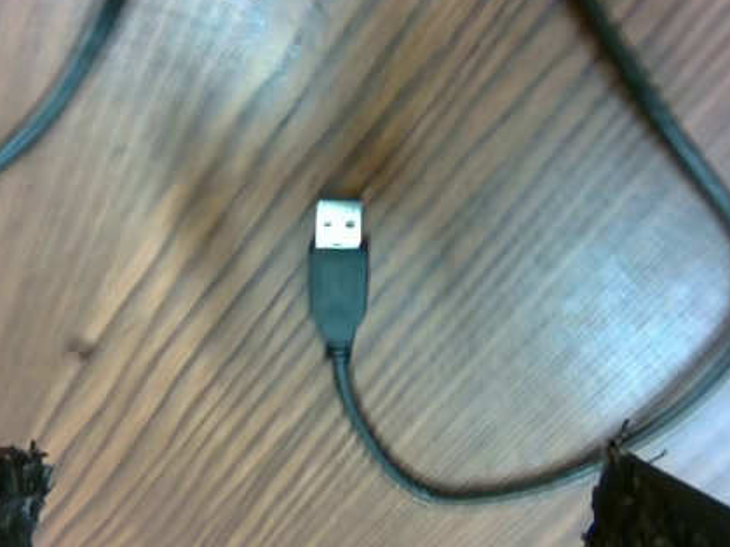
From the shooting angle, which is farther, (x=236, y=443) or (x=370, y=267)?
(x=236, y=443)

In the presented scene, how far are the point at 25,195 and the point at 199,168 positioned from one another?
5.2cm

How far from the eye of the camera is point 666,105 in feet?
0.461

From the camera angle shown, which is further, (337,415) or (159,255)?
(337,415)

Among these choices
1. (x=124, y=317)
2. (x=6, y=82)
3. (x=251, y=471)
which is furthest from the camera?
(x=251, y=471)

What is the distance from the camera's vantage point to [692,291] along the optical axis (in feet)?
0.530

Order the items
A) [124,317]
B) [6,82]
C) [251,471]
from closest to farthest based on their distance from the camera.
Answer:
[6,82]
[124,317]
[251,471]

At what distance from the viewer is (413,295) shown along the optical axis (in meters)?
0.163

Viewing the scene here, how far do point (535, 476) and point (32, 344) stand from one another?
0.553ft

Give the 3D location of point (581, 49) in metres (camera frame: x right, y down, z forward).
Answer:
(0.051, -0.053, 0.136)

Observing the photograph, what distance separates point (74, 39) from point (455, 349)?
5.24 inches

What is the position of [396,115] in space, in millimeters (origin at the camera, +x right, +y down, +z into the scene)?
(8, -40, 143)

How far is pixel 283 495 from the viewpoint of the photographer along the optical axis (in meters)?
0.196

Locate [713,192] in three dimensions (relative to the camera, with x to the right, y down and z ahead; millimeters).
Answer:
(88, -20, 149)

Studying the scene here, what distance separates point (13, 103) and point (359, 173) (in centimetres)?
9.4

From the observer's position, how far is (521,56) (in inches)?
5.40

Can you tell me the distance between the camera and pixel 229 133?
14.5 centimetres

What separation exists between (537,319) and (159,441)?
129 millimetres

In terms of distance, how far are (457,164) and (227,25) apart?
0.067 meters

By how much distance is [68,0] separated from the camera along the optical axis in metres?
0.133

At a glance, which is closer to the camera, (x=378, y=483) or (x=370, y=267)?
(x=370, y=267)

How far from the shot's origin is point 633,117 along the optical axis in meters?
0.143

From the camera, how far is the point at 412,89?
0.141 metres
